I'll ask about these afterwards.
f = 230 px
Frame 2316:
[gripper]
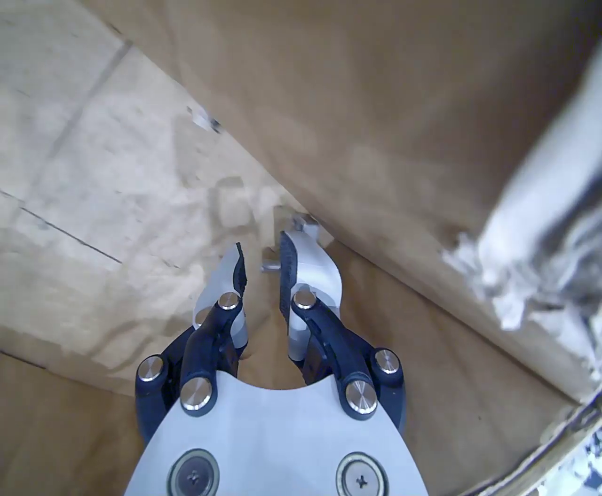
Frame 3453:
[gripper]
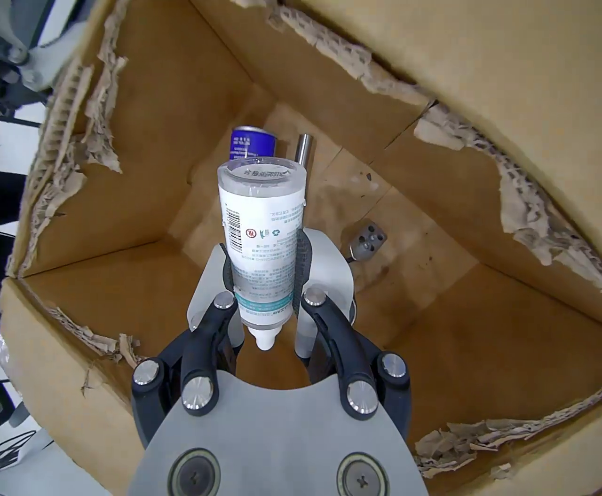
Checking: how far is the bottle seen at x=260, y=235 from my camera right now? The camera is separated from the bottle seen at x=260, y=235 by 3.8 in.
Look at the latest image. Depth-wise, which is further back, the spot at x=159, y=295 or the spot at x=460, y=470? Measured from the camera, the farther of the spot at x=159, y=295 and the spot at x=460, y=470 is the spot at x=159, y=295.
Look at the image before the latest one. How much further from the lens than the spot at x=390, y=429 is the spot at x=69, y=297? Compared with the spot at x=390, y=429, the spot at x=69, y=297 is farther from the lens by 3.7 in.
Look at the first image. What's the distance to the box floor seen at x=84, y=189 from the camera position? The box floor seen at x=84, y=189 appears at a camera distance of 5.0 in.
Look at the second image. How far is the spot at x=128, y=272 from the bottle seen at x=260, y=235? A string stretched from the spot at x=128, y=272 to the bottle seen at x=260, y=235 would measure 7.5 in.
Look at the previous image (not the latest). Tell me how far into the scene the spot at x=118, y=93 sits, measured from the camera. Along the camera's viewing axis, the spot at x=118, y=93 is 4.6 in out.
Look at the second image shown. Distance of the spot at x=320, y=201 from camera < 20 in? yes
